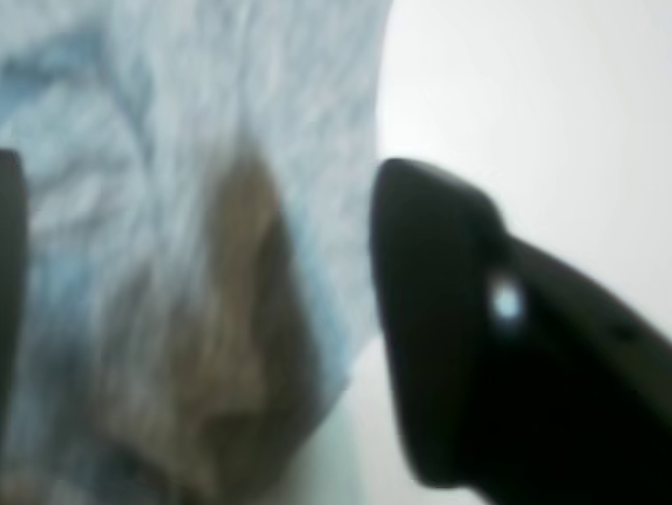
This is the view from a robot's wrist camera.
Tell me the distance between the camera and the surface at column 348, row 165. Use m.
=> ~0.160 meters
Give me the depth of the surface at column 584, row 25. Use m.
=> ~0.168 meters
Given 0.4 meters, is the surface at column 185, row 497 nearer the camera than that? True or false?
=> true
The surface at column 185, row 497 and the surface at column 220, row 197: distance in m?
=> ~0.064 meters
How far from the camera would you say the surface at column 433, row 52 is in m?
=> ~0.161 meters
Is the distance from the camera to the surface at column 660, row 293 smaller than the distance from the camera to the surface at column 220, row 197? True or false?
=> false
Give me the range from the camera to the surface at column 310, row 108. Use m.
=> ~0.156 meters
